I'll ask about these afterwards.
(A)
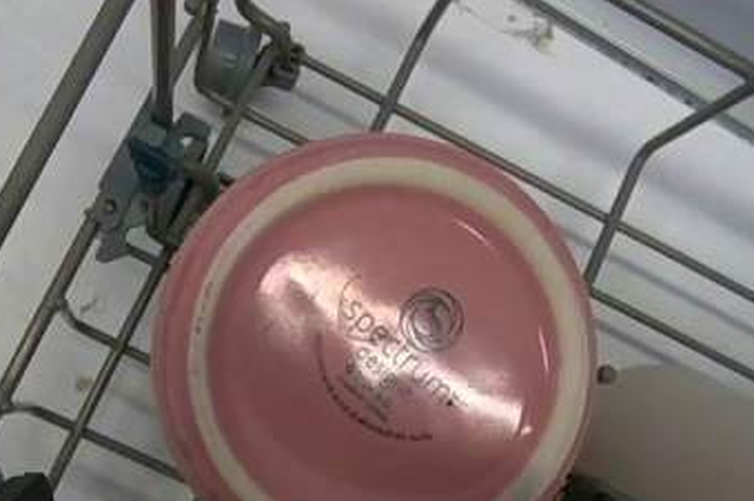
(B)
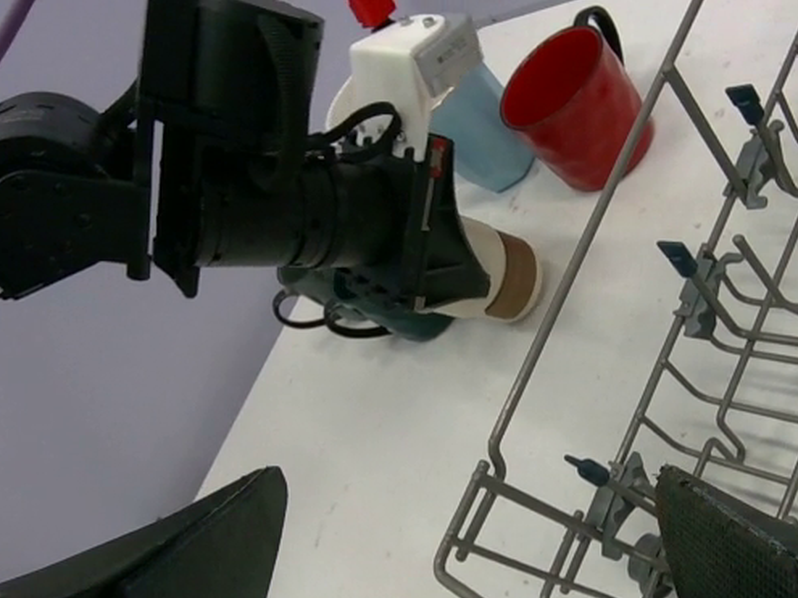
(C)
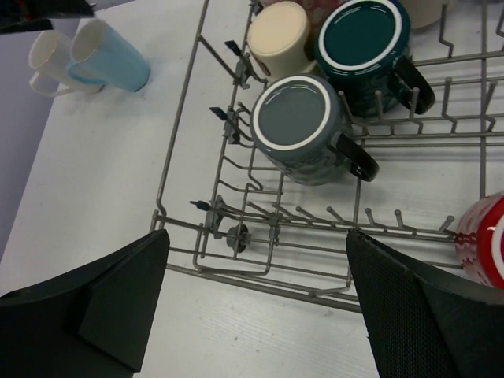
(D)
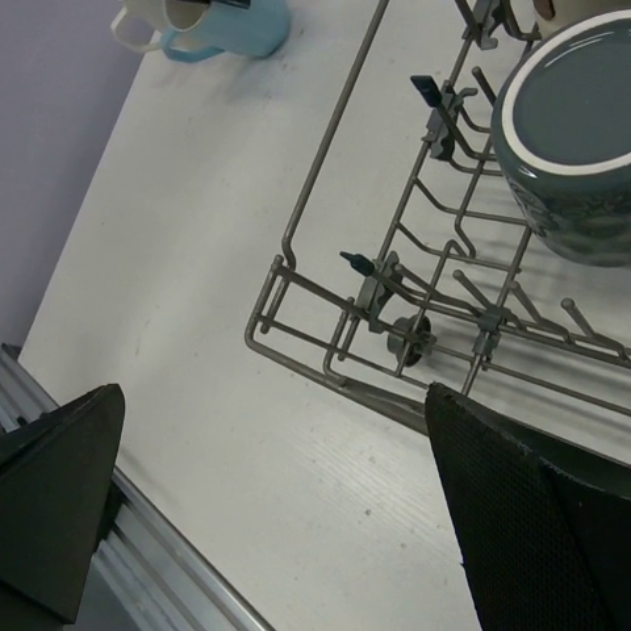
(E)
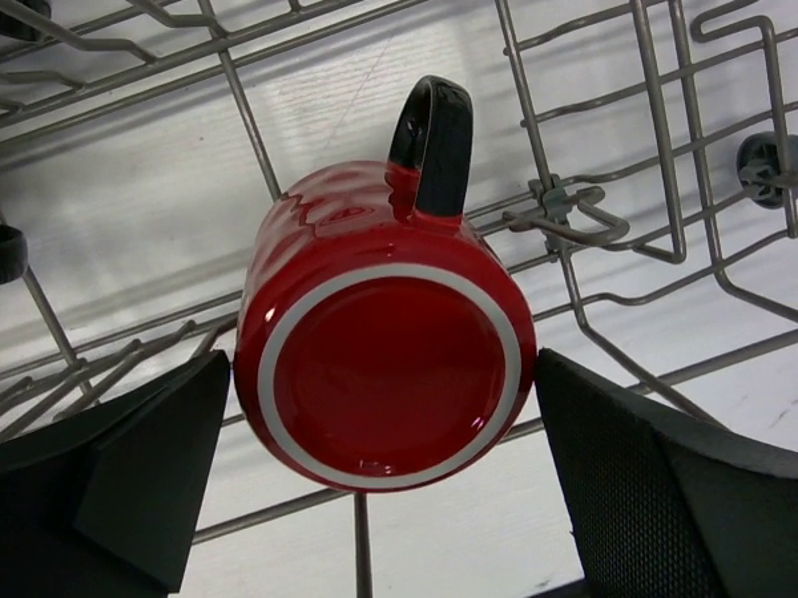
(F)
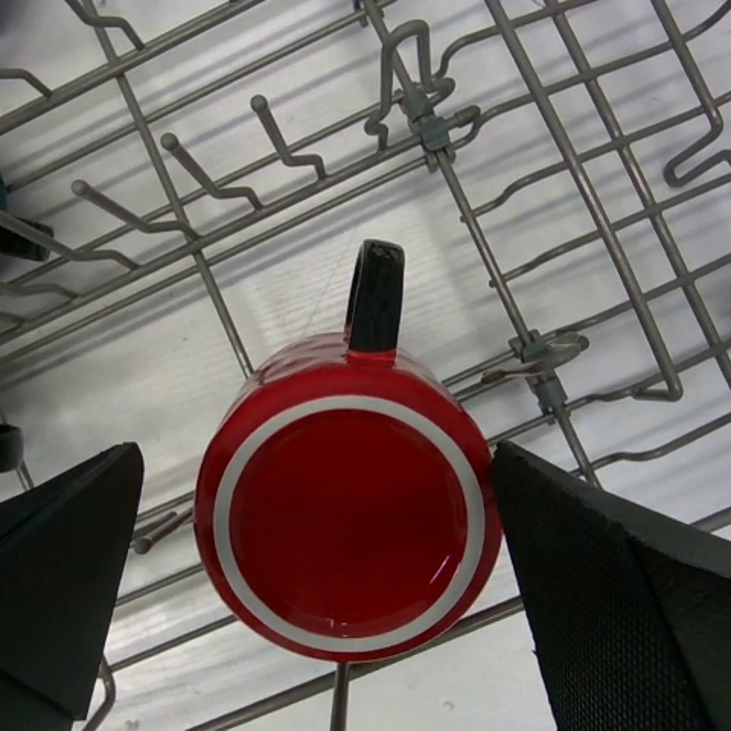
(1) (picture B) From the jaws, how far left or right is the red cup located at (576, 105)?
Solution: right: 7.1 cm
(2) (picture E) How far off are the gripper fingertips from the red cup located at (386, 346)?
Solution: 1.5 cm
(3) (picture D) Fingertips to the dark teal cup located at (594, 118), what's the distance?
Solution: 16.8 cm
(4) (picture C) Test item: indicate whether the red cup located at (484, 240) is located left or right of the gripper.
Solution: right
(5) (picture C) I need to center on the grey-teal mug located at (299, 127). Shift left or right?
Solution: right
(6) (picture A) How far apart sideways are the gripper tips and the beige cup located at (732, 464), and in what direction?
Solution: right: 10.3 cm
